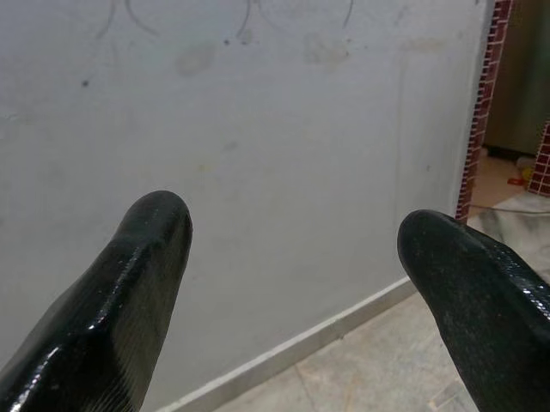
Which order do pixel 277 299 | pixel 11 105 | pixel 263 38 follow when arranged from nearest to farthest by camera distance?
pixel 11 105, pixel 263 38, pixel 277 299

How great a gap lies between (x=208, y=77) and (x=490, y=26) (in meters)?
0.807

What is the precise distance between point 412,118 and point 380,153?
0.135 metres

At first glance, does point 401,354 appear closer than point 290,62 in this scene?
No

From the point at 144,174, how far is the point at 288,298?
19.85 inches

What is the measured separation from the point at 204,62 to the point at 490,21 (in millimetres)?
808

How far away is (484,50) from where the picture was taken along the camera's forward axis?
95.2 centimetres

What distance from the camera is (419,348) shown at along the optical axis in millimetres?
1022

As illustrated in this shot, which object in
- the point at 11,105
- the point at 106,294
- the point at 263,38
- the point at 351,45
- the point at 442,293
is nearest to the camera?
the point at 106,294

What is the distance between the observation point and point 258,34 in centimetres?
62.9

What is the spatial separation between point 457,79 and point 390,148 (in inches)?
11.31

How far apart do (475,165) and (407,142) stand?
326 millimetres

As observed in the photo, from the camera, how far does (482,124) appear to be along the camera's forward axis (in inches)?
41.15

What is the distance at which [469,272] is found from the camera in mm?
73

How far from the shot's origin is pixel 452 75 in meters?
0.944

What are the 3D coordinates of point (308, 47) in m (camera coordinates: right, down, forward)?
(0.062, -0.317, 0.694)

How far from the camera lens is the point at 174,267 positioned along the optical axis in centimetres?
8.7

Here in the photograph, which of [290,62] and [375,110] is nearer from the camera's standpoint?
[290,62]

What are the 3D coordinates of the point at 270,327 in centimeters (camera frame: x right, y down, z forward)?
(-1.8, 32.4, 91.9)

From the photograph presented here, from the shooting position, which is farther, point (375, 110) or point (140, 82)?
point (375, 110)

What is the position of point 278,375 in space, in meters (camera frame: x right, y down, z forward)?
(0.005, 0.482, 0.980)

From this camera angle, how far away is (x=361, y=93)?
814mm

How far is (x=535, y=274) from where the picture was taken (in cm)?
6.7
